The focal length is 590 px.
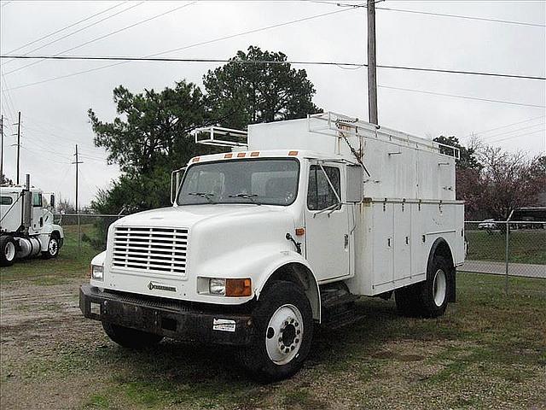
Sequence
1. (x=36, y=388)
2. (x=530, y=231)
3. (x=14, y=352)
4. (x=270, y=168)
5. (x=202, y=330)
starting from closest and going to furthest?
(x=14, y=352) → (x=36, y=388) → (x=202, y=330) → (x=270, y=168) → (x=530, y=231)

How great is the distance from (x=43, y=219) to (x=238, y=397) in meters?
2.29

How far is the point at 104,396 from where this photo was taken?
4.80 metres

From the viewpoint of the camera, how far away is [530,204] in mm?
29094

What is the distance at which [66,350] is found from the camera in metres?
5.99

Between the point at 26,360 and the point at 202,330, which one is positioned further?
the point at 202,330

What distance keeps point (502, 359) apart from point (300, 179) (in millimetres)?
3109

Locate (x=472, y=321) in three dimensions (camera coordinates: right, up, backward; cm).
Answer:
(300, -175, -894)

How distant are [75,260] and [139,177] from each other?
11.6 metres

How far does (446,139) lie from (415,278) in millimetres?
41327

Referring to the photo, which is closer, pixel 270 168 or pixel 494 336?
pixel 270 168

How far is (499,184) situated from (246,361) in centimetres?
2579

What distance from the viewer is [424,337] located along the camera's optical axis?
7.82 meters

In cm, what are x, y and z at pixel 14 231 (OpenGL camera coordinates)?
(-174, -18, -399)

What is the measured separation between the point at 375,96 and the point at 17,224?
12.4 metres

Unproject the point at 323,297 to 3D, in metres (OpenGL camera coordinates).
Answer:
(0.57, -1.04, -6.64)

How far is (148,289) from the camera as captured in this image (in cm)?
548

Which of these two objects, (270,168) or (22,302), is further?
(270,168)

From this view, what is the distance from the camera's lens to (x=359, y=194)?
665 cm

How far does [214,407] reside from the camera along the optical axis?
501cm

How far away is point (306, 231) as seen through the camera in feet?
20.8

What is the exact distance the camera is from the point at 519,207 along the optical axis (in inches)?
1114

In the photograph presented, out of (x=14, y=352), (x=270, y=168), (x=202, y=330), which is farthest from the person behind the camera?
(x=270, y=168)
